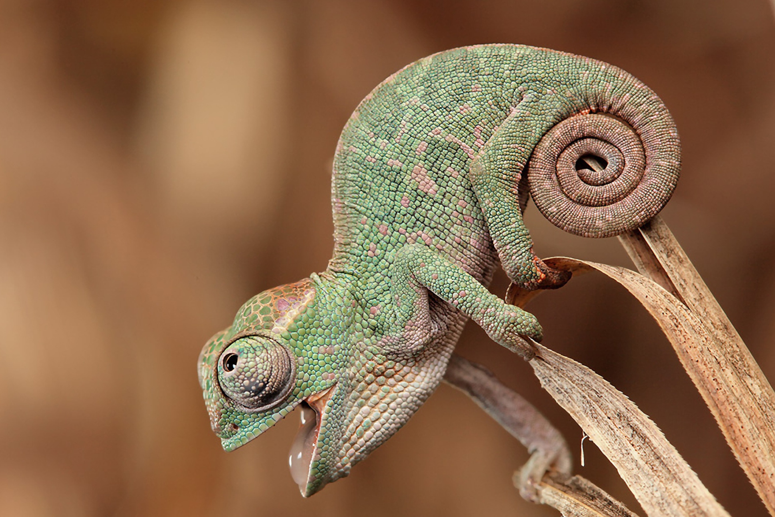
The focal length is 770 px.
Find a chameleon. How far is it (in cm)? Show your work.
Position in the image: (434, 242)
Edge pixels: (225, 447), (616, 67)
Apparent span = √((616 − 225)² + (447 − 67)²) = 545 px
Actual span ≈ 6.5 cm
Depth = focal length × actual span ÷ apparent span = 770 × 6.5 ÷ 545 = 9.2 cm
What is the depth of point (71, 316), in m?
0.124
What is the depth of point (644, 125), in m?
0.087
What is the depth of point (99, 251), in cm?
12.5
